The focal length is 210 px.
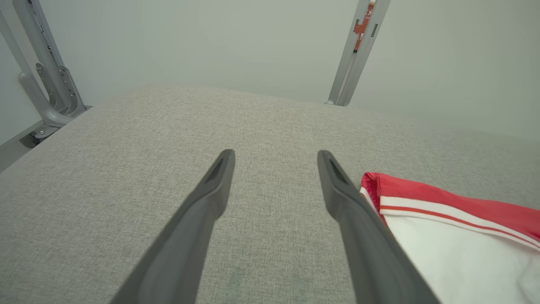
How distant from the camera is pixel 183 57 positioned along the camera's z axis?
68.9cm

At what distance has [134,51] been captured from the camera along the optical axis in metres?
0.684

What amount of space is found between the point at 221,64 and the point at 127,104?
411 mm

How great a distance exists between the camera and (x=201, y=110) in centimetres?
34.2

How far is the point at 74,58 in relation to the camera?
0.705 metres

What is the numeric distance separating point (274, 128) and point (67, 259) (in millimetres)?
265

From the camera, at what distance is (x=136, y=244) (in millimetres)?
171

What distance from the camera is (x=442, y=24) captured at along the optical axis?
562mm

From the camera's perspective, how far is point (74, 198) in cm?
19.7

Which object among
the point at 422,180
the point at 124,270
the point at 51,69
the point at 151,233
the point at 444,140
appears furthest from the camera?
the point at 51,69

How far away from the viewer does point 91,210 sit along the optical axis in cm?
18.9

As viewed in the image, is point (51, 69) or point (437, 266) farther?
point (51, 69)

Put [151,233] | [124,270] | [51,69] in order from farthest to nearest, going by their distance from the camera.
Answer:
[51,69] > [151,233] > [124,270]

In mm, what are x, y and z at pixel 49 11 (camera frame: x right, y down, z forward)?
(-706, -426, 610)

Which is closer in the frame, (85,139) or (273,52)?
(85,139)

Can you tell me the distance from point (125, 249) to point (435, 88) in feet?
2.931

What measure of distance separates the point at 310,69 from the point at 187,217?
69.1 cm

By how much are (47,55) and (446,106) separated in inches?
56.04

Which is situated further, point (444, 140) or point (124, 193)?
point (444, 140)

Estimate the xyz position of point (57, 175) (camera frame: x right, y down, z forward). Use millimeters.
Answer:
(-237, 35, 218)

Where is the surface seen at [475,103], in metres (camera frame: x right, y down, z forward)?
(0.731, -0.143, 0.696)

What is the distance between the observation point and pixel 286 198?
0.221 metres

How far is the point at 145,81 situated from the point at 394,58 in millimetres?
855
